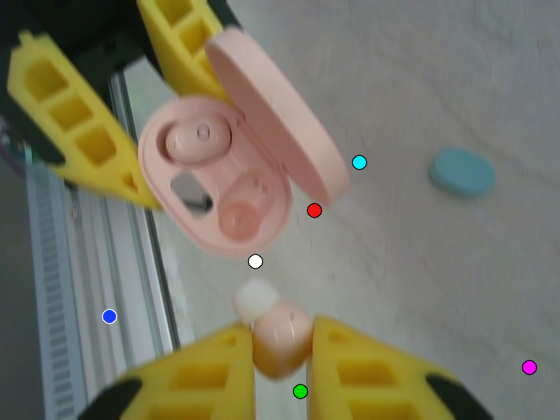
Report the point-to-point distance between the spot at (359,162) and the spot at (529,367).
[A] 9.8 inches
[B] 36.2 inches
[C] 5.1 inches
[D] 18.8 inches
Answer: A
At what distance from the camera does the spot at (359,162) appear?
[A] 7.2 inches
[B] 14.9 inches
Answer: B
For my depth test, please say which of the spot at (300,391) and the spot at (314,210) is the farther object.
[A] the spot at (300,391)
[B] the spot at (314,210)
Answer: B
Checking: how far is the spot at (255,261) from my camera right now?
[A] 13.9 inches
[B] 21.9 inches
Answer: A
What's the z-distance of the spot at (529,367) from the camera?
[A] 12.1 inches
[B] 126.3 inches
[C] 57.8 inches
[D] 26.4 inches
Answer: A
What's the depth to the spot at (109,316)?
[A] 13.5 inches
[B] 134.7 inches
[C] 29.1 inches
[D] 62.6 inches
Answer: A
